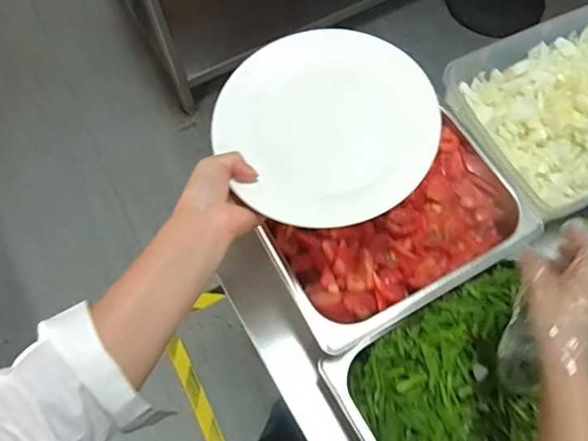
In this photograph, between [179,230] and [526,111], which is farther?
[526,111]

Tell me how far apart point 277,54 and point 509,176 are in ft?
1.14

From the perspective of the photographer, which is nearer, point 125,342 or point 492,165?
point 125,342

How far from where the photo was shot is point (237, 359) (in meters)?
1.39

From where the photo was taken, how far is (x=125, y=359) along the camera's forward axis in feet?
1.22

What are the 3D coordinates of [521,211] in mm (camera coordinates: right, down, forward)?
(284, -12, 584)

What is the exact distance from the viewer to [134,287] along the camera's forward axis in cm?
38.6

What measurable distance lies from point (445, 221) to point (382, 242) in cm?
9.3

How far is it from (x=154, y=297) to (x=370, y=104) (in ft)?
0.92

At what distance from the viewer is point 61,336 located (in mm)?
365

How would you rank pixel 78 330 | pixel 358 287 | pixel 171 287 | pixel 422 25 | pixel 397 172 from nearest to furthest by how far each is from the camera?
pixel 78 330 → pixel 171 287 → pixel 397 172 → pixel 358 287 → pixel 422 25

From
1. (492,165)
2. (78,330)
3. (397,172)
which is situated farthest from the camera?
(492,165)

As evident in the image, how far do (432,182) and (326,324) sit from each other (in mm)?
240

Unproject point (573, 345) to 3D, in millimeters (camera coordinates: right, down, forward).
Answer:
(234, 104, 389)

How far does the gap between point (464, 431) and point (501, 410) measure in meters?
0.06

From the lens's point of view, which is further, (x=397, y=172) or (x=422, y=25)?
(x=422, y=25)

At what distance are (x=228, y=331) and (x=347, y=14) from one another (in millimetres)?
1360

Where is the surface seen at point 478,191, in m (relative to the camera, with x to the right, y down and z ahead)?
(0.244, -0.038, 0.620)

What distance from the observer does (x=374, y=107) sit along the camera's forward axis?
1.594 feet

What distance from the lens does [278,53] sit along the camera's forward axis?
505 millimetres

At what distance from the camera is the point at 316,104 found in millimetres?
498

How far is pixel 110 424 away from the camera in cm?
36.9

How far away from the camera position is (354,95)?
0.49 meters
